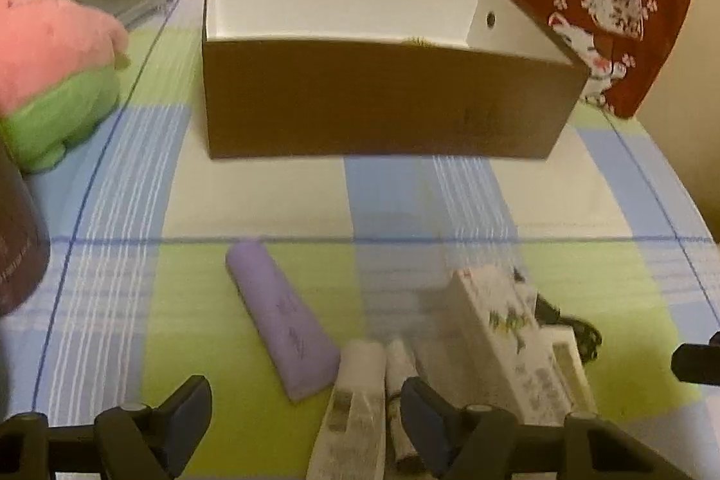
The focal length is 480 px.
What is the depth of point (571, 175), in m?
0.447
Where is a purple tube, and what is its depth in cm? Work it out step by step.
Pixel: (306, 359)
Opposite edges: (250, 240), (321, 390)
Apparent size = √((321 − 250)² + (390 − 240)²) = 166 px
Real size ≈ 11.2 cm
Distance from the camera = focal length × real size / apparent size = 480 × 11.2 / 166 = 32.4 cm
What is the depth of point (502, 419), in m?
0.094
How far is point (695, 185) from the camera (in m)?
1.001
